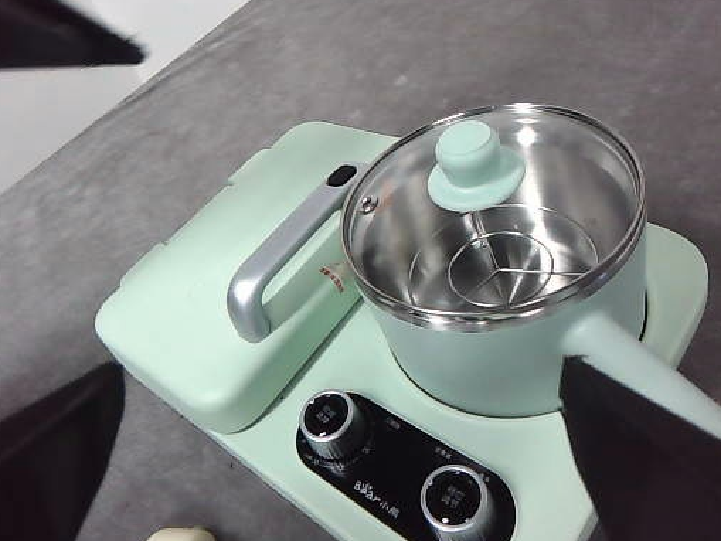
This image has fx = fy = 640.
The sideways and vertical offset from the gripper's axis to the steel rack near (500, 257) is 87 millimetres to the right and 70 millimetres down.
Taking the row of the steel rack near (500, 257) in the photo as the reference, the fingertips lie below it.
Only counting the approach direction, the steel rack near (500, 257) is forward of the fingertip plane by 216 millimetres.
